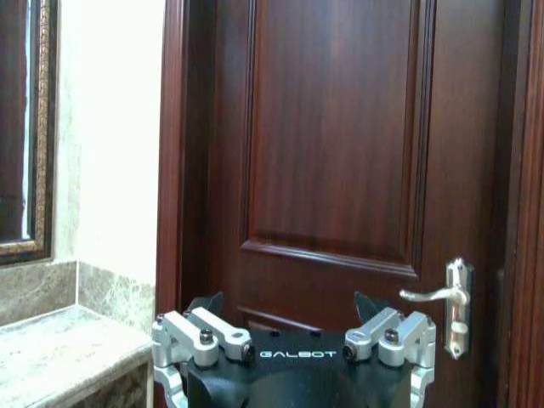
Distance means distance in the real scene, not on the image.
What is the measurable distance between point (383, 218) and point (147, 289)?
0.640 meters

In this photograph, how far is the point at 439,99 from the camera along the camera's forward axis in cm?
55.6

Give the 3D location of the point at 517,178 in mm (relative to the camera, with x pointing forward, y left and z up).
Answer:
(429, -376, 33)

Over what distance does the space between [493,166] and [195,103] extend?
68.1cm

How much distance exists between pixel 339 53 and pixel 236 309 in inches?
21.85

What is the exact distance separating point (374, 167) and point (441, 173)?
0.424 ft

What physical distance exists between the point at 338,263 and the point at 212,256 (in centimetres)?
35.9

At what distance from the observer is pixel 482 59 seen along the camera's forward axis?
52.5 cm

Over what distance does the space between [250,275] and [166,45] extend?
1.660ft

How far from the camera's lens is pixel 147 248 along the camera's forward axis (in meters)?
0.794

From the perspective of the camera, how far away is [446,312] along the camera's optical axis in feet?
1.768

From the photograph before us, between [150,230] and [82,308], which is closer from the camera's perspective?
[150,230]

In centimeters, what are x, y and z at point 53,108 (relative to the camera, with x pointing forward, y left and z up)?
(82.0, 66.3, 22.1)

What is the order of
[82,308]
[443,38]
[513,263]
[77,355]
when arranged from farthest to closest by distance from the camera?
1. [82,308]
2. [77,355]
3. [443,38]
4. [513,263]

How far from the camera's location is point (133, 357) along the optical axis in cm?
69.7

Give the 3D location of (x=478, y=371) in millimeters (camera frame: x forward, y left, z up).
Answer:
(520, -383, -232)

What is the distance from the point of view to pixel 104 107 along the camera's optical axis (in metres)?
0.879

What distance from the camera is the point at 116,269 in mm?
839

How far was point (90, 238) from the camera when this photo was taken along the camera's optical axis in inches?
35.17

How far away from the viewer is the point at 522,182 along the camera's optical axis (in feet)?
1.381

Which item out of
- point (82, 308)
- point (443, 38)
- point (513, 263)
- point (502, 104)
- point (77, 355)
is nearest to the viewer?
point (513, 263)

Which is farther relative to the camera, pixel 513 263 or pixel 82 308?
pixel 82 308
